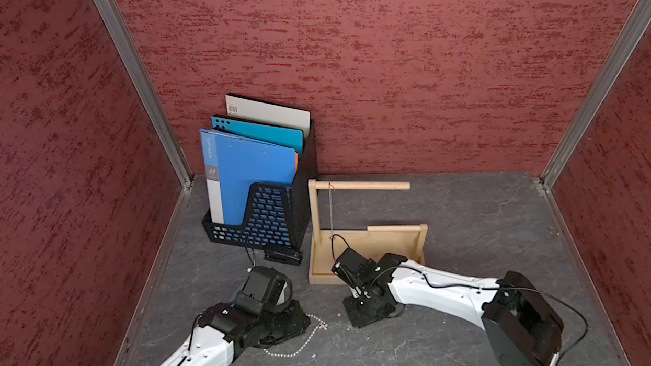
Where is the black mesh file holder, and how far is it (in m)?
(279, 220), 0.942 m
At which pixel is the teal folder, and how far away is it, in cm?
(282, 137), 93.1 cm
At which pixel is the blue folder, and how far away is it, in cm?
(232, 163), 90.2 cm
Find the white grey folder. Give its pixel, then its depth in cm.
(253, 110), 100.1 cm
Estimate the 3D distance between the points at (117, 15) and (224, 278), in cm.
66.5
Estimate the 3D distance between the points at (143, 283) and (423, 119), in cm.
90.6
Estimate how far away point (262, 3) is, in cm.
84.6
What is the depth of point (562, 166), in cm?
119.8
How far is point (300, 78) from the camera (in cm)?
99.3
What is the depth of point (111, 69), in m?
0.889
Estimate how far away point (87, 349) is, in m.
0.806
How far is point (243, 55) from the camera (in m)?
0.944
